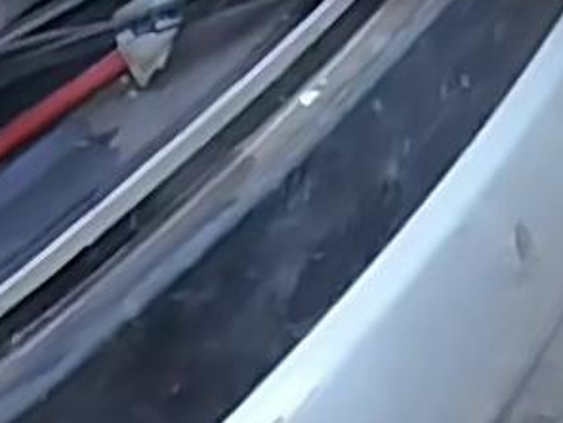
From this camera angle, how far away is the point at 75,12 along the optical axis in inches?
21.71

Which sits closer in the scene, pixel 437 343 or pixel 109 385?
pixel 109 385

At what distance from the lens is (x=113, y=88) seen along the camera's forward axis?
0.57 meters

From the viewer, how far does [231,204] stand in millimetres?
565

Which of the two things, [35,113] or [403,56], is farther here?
[403,56]

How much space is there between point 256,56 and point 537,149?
0.19 meters

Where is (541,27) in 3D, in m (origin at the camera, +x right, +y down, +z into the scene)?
(0.144, -0.102, 0.732)

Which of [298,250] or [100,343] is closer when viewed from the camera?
[100,343]

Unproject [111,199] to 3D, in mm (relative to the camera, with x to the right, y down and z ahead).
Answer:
(-71, -5, 543)

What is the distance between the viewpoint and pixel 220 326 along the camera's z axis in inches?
22.22

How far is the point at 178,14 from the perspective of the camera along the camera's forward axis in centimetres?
55.8

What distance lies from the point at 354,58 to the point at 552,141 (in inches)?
6.40

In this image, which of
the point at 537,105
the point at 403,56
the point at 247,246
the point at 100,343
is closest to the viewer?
the point at 100,343

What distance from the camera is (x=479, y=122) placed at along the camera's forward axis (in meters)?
0.69

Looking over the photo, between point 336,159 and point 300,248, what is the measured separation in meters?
0.04

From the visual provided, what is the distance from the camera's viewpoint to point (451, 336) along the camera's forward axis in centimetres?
66.9

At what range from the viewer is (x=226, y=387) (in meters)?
0.57

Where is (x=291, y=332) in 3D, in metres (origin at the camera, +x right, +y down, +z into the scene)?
(0.004, 0.056, 0.602)

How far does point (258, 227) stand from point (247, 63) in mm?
78

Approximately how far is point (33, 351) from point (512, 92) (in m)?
0.33

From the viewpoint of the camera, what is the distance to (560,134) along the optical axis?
2.410 feet

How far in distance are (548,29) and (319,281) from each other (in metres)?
0.23

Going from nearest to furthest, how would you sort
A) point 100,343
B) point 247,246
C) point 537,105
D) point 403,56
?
point 100,343
point 247,246
point 403,56
point 537,105
